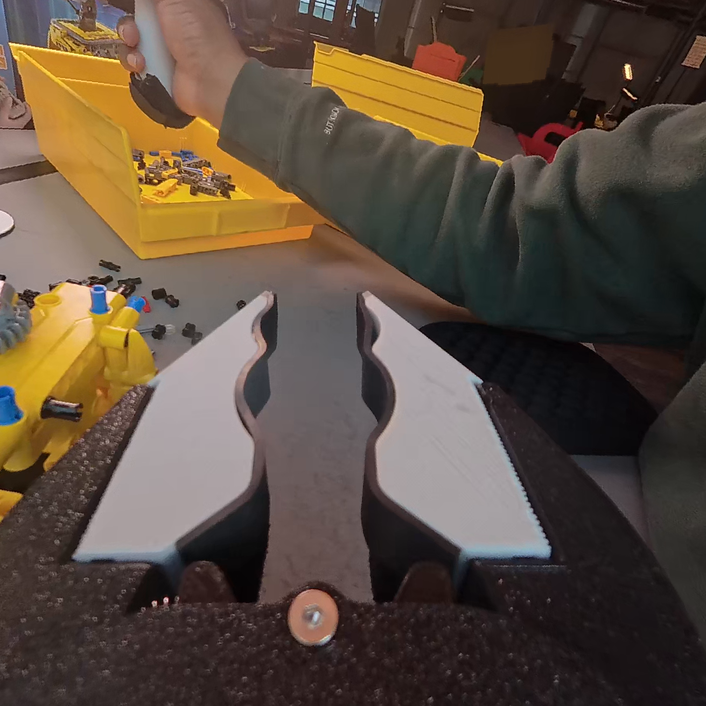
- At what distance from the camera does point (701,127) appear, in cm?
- ~29.0 cm.
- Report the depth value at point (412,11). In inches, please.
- ~185.8 in.
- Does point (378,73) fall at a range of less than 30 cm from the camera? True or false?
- False.
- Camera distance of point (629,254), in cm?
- ~33.7 cm.
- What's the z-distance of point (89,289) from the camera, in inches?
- ~5.7 in.
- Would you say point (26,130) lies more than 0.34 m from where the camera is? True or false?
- True.
